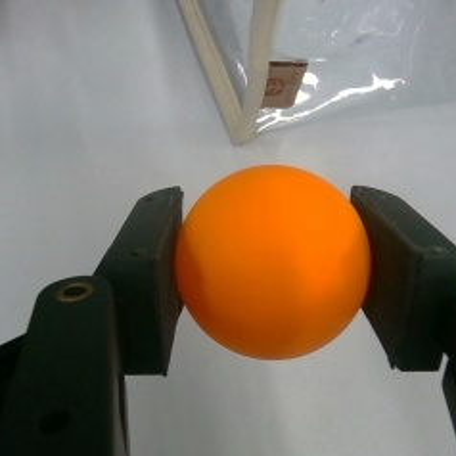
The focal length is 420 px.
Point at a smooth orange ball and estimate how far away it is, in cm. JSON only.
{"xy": [273, 250], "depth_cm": 8.4}
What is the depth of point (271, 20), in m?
0.15
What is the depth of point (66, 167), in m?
0.23
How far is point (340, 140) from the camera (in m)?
0.23
